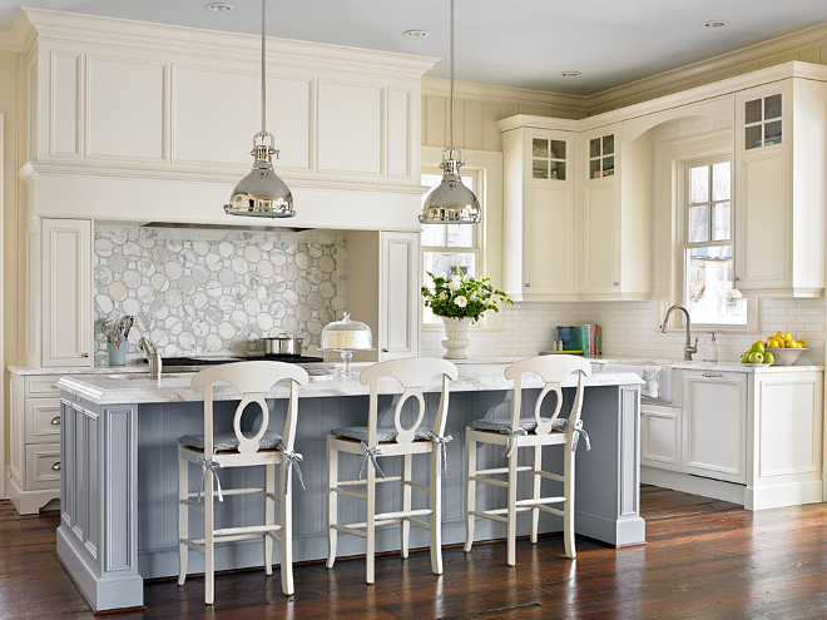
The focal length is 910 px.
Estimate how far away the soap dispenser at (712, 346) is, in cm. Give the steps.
Opposite edges: (714, 332), (712, 361)
Physical size ≈ 21.3 cm
Size in the image = √((714 - 712)² + (361 - 332)²) = 29 px
Distance = focal length · physical size / size in the image = 910 · 21.3 / 29 = 668.4 cm
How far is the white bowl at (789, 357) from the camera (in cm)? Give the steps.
Opposite edges: (767, 350), (806, 350)
Physical size ≈ 25.5 cm
Size in the image = 806 - 767 = 39 px
Distance = focal length · physical size / size in the image = 910 · 25.5 / 39 = 595.0 cm
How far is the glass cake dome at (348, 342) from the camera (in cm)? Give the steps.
Opposite edges: (349, 314), (319, 349)
Physical size ≈ 23.1 cm
Size in the image = √((349 - 319)² + (349 - 314)²) = 46 px
Distance = focal length · physical size / size in the image = 910 · 23.1 / 46 = 457.0 cm
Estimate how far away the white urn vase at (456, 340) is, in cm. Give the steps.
Opposite edges: (456, 317), (456, 359)
Physical size ≈ 32.8 cm
Size in the image = 359 - 317 = 42 px
Distance = focal length · physical size / size in the image = 910 · 32.8 / 42 = 710.7 cm
